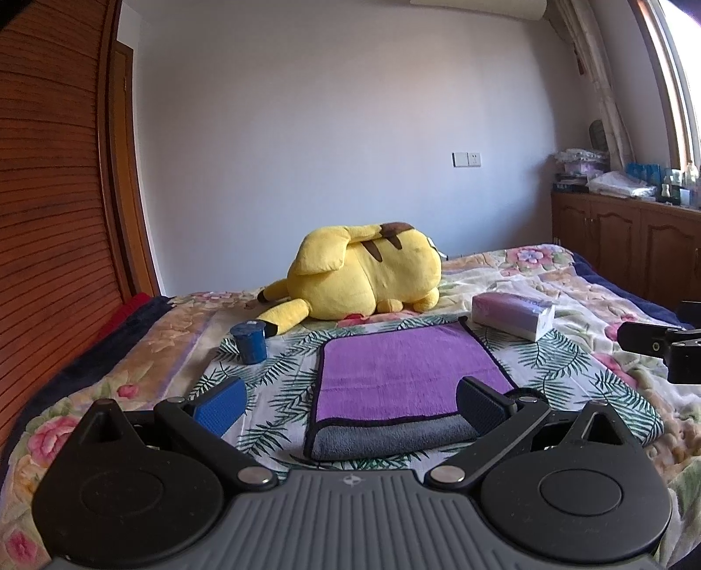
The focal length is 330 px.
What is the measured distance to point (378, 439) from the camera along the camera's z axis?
33.1 centimetres

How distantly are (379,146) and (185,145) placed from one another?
1.079m

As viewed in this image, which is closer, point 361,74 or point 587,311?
point 587,311

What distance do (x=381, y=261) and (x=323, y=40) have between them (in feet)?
4.861

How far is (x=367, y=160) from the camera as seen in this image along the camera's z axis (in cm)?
158.3

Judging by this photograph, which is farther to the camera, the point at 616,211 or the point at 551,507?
the point at 616,211

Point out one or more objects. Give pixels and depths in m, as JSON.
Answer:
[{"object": "glossy lilac tissue pack", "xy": [513, 314], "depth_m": 0.537}, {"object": "small blue ribbed cup", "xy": [250, 342], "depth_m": 0.539}]

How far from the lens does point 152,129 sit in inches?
56.31

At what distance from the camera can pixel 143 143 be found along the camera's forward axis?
57.13 inches

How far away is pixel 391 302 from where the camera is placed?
30.09 inches

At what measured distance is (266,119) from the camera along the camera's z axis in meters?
1.484

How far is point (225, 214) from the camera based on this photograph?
1636 millimetres

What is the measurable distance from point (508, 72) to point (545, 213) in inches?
35.41

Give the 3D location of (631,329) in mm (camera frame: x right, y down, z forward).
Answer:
(166, 15, 143)

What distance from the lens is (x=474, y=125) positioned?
1523mm

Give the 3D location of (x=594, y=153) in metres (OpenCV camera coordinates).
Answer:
(1.333, -0.839, 1.302)

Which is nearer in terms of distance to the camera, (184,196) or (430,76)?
(430,76)

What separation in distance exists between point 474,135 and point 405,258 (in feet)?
4.154
